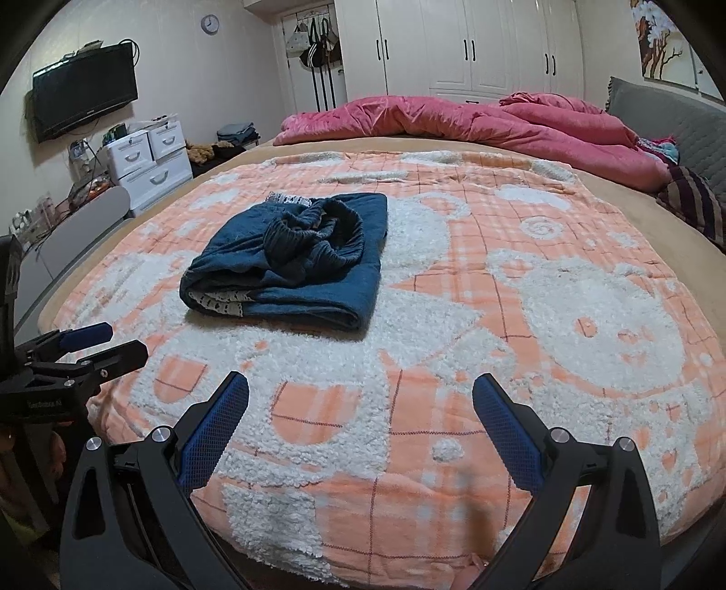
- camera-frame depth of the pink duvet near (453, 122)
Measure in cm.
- 79.3 cm
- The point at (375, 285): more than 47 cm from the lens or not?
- no
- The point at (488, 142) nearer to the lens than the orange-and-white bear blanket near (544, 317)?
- no
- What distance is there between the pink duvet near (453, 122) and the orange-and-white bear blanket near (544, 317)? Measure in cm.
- 88.6 cm
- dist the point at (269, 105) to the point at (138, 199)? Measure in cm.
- 221.5 cm
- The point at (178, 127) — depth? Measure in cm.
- 120.1 cm
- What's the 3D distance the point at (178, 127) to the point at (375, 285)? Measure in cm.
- 182.2 cm
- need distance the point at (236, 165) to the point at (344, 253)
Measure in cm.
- 81.7 cm
